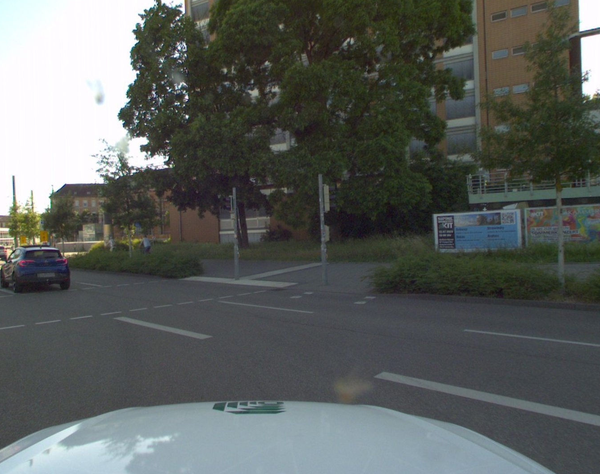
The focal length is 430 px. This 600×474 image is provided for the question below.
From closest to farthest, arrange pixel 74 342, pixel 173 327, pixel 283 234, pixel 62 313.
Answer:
pixel 74 342 < pixel 173 327 < pixel 62 313 < pixel 283 234

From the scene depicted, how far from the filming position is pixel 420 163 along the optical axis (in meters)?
32.3

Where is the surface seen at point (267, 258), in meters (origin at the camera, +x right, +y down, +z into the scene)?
(-1.97, 1.16, 23.97)

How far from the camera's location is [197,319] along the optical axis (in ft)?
27.7

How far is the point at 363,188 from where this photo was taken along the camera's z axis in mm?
23433

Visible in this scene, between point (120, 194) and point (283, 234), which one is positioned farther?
point (283, 234)

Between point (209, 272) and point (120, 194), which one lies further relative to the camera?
point (120, 194)

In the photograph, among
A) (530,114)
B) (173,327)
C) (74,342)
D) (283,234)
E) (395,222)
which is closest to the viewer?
(74,342)

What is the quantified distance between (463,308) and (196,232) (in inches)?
1460

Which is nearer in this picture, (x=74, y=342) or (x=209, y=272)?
(x=74, y=342)

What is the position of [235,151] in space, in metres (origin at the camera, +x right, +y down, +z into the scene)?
(-3.44, -4.29, 21.75)

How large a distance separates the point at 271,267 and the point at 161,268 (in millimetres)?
5023

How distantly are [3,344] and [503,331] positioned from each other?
25.9 ft

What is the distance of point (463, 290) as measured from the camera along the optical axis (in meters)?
11.1

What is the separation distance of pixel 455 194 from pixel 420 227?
2898mm

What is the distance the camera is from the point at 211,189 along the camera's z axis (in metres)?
25.3

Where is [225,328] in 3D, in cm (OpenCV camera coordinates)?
(-138, 161, 764)

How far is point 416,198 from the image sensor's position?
896 inches

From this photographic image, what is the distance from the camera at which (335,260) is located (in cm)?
2122

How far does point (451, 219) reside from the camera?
2028 cm

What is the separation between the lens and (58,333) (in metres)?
7.06

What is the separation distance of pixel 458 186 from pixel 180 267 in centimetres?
1855

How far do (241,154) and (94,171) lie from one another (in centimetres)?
769
